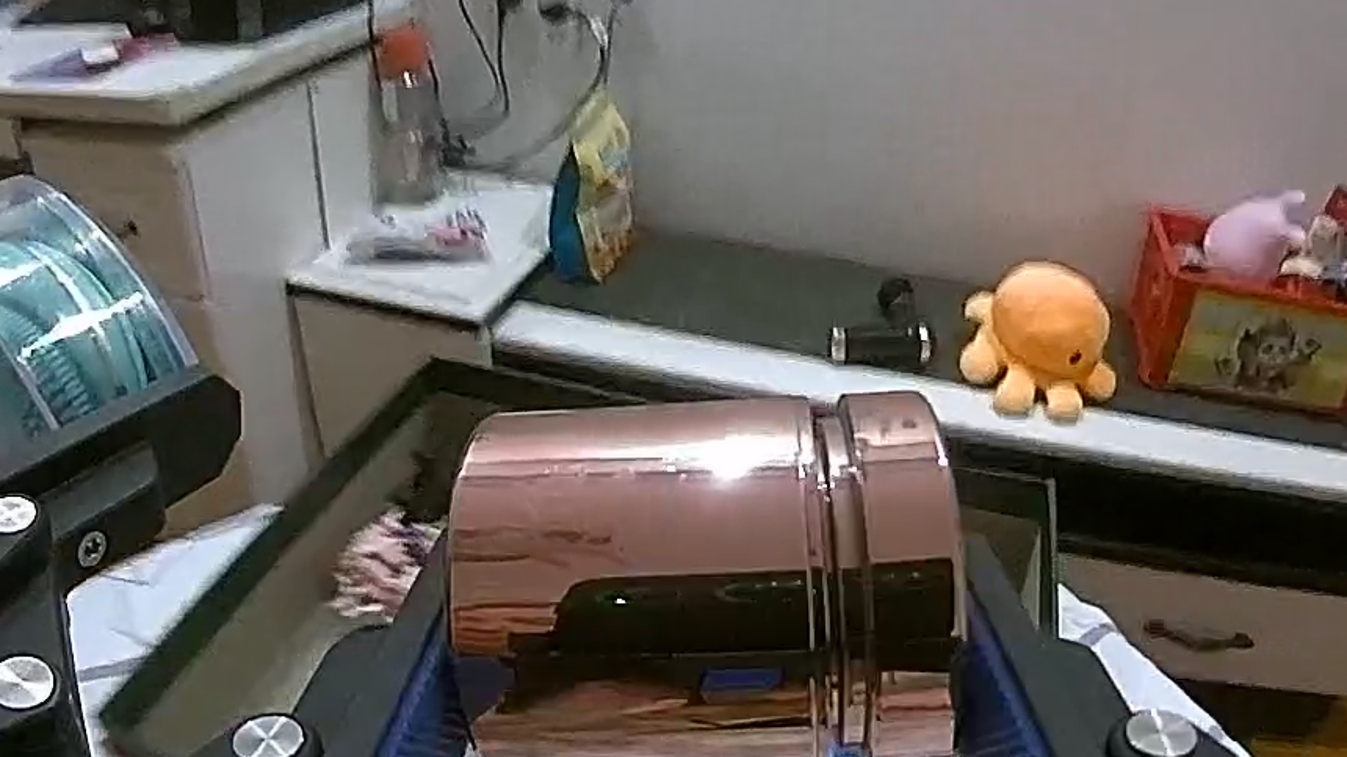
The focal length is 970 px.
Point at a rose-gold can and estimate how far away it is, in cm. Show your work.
Location: (677, 591)
Edges: (450, 604), (962, 577)
Span in pixels = √((962 - 450)² + (604 - 577)²) = 513 px
True span ≈ 5.1 cm
Distance from the camera = focal length · true span / span in pixels = 970 · 5.1 / 513 = 9.6 cm
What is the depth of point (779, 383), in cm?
106.6
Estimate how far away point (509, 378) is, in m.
0.410
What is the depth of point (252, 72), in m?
1.022
